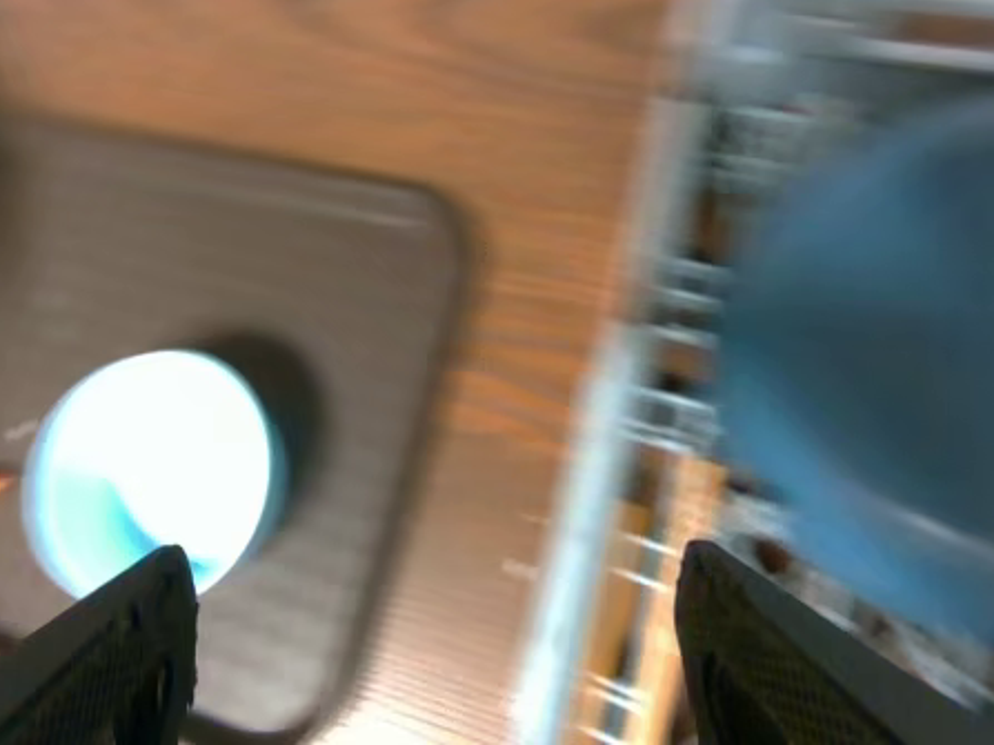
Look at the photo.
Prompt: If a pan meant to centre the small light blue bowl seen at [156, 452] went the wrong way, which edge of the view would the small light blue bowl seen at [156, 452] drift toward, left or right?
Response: left

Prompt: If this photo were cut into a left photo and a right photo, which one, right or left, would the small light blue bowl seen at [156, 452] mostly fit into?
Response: left

